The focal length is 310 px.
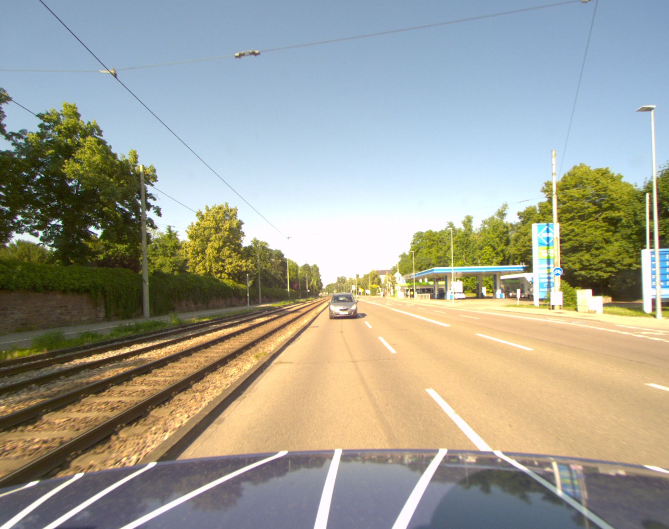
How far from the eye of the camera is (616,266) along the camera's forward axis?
32256mm

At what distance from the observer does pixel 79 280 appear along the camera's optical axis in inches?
639

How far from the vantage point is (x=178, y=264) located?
47066mm

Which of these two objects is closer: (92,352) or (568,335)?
(92,352)

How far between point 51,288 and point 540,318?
26419 millimetres

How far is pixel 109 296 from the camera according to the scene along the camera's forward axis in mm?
18076

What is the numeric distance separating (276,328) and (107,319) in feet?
34.1

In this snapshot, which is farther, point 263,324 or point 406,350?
point 263,324

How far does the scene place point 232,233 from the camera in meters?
46.8

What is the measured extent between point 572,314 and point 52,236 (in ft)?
112

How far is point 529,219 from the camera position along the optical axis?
42102 millimetres

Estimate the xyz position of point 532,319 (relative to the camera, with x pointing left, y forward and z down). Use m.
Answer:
(-12.02, 18.38, 3.38)

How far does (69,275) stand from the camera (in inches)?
628

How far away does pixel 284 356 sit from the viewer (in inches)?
329

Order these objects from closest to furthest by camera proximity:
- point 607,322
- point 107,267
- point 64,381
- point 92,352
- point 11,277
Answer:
point 64,381 < point 92,352 < point 11,277 < point 607,322 < point 107,267

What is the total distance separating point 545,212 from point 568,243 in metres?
5.94

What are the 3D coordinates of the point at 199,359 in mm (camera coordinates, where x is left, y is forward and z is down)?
(3856, 8652, 2738)

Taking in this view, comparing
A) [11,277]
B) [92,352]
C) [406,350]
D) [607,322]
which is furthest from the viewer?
[607,322]

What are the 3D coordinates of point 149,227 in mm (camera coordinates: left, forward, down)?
(14532, 25012, -2767)

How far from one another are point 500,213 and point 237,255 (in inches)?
2547

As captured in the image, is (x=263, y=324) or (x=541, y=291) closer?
(x=263, y=324)

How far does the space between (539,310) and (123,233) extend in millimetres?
32221

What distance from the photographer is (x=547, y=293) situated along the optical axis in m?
24.9
